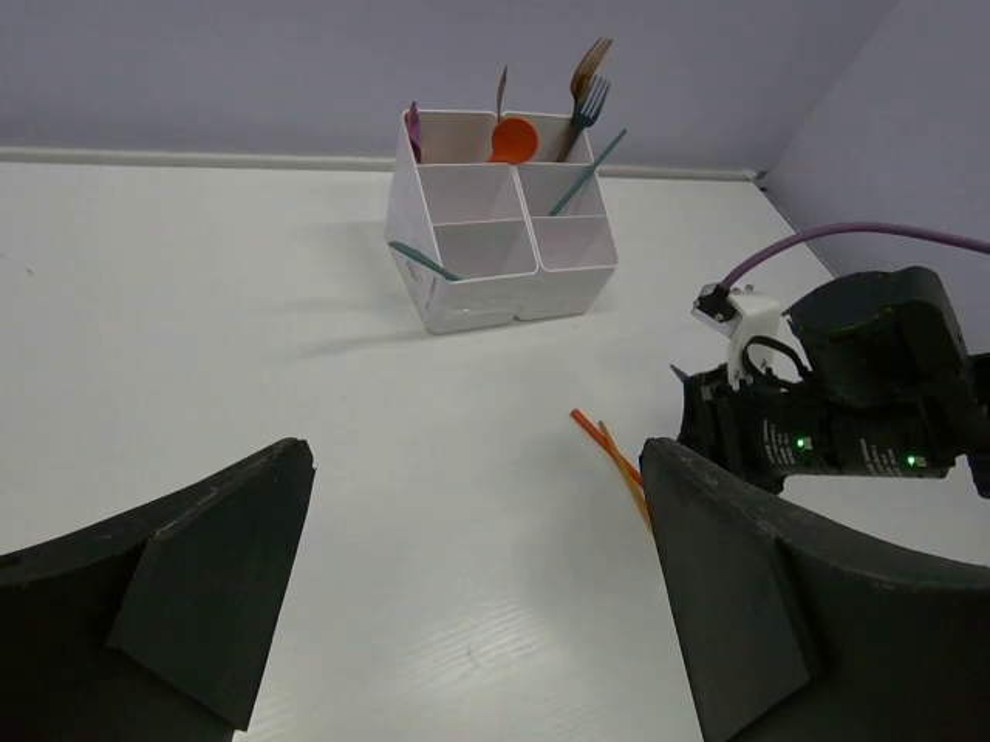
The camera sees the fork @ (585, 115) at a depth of 23.2 inches.
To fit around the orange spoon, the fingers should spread 1.6 inches.
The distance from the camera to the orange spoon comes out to 21.0 inches.
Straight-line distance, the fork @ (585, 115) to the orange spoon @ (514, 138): 4.0 inches.
